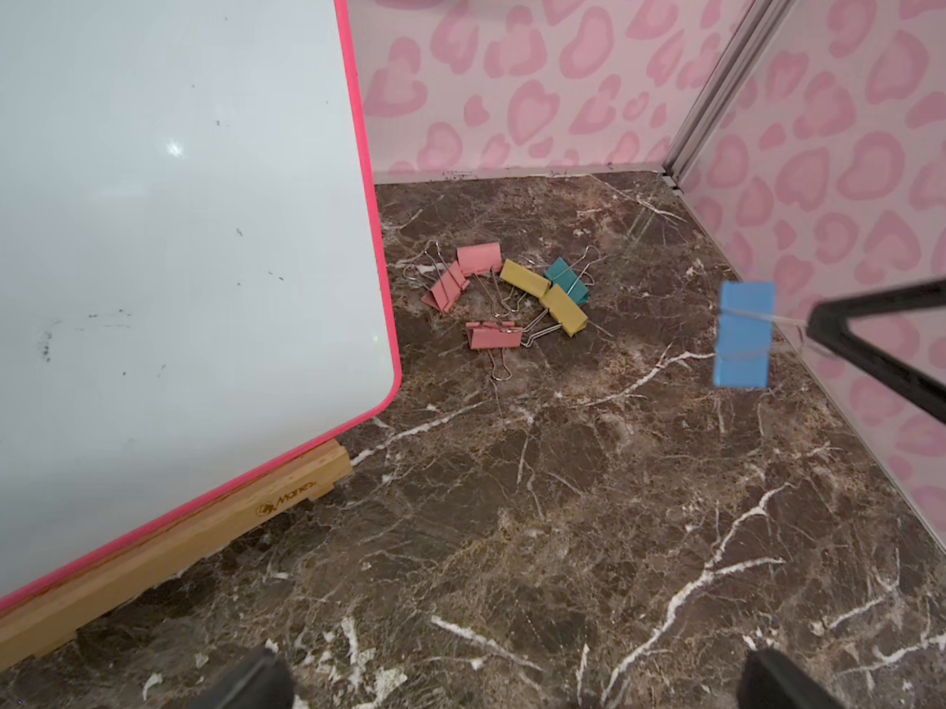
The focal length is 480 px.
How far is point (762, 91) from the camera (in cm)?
64.7
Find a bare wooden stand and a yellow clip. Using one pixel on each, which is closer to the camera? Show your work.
Bare wooden stand: at (40, 624), depth ~ 22.5 cm
Yellow clip: at (556, 301), depth ~ 49.3 cm
Comparison: 22.5 < 49.3
Closer to the camera: bare wooden stand
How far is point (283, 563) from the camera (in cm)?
32.0
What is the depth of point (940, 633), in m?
0.458
